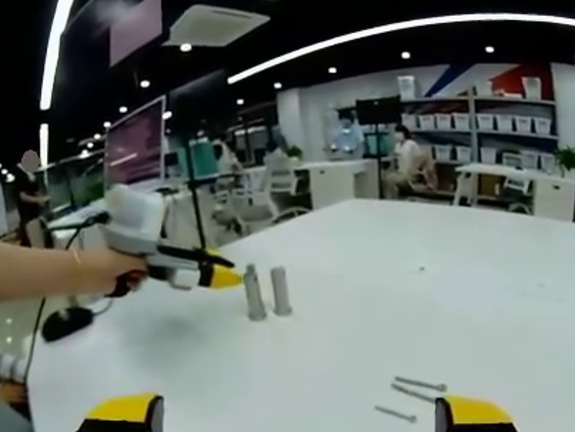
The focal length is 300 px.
**Question:** Which is more close to camera, the surface at x=56, y=148 or the surface at x=70, y=83?
**Answer:** the surface at x=70, y=83

**Question:** farther from camera: the surface at x=537, y=176 than the surface at x=471, y=121? Reply YES or NO.
**Answer:** NO

**Question:** Say the depth of the surface at x=224, y=404. Give it in m.
**Answer:** about 0.24 meters

**Question:** What's the range from the camera to the surface at x=443, y=161? Give it in m.
**Answer:** about 4.83 meters

**Question:** i need the depth for the surface at x=508, y=191
Give it in m.
**Answer:** about 3.70 meters

